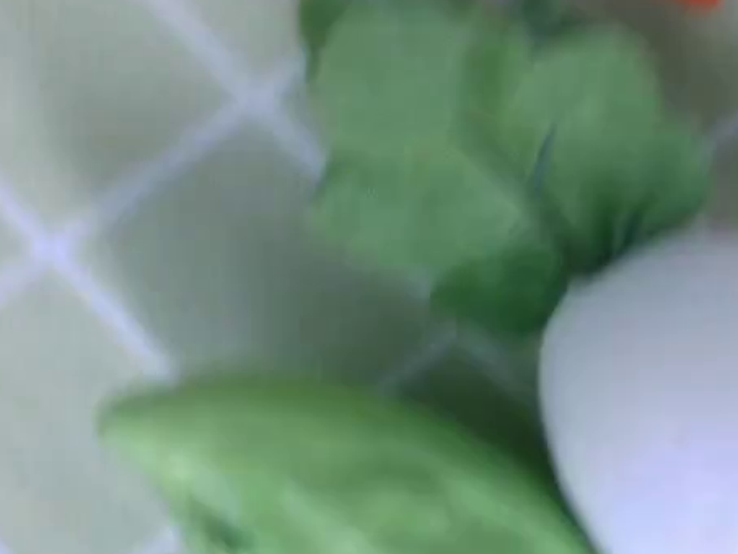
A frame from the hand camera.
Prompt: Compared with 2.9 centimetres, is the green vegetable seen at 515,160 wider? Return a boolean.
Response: true

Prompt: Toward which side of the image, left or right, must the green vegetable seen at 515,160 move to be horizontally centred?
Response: left

